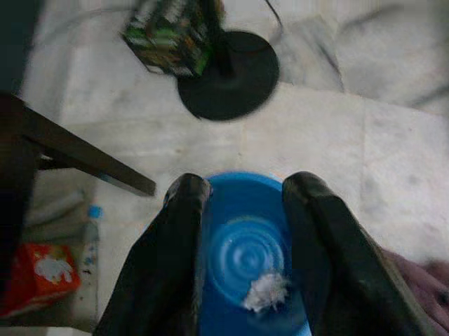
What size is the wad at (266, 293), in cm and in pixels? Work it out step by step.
Actual span ≈ 8.8 cm
Endpoints: (257, 313), (278, 272)
Apparent span = sqrt((278 - 257)^2 + (313 - 272)^2) = 46 px
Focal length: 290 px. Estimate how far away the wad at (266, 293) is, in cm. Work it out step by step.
Distance from the camera = focal length * actual span / apparent span = 290 * 8.8 / 46 = 55.5 cm
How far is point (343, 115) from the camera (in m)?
0.680
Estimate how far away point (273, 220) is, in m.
0.607
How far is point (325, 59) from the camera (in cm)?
72.9
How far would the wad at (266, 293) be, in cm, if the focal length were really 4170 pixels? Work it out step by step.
Distance from the camera = focal length * actual span / apparent span = 4170 * 8.8 / 46 = 797.7 cm
